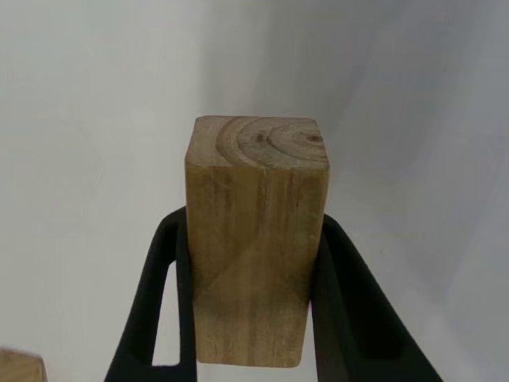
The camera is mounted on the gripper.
the chunky arched block length estimate: 6.4 cm.
camera-to-chunky arched block distance: 10.1 cm.
the chunky arched block width estimate: 2.9 cm.
